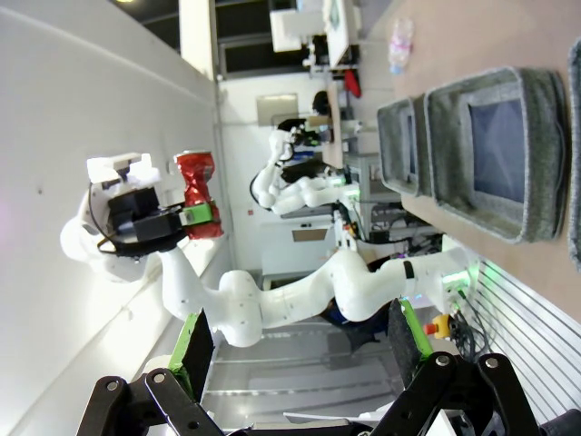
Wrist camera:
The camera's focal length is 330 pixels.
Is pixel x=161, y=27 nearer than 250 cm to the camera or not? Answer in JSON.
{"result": false}
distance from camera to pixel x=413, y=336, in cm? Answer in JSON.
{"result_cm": 11}
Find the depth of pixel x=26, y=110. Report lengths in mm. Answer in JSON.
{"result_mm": 1374}
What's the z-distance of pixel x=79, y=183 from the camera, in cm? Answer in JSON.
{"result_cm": 189}
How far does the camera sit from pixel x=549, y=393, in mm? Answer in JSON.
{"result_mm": 457}
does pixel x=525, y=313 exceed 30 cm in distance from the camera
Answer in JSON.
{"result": true}
